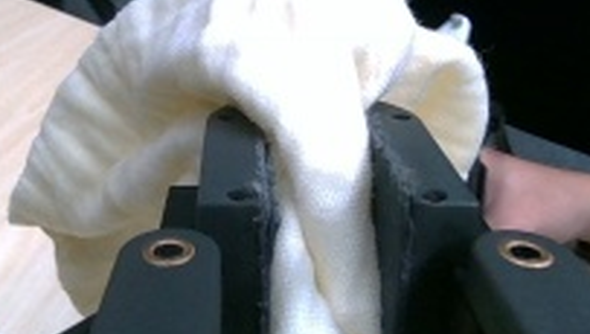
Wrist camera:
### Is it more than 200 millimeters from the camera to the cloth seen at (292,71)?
Nope

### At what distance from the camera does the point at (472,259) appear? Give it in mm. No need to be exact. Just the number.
75

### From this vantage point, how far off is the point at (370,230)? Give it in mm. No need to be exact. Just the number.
92

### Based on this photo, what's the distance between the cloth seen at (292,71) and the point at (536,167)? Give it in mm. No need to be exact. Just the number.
347

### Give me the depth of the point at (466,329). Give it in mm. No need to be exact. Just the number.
78

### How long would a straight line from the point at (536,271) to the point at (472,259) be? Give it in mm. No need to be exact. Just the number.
7

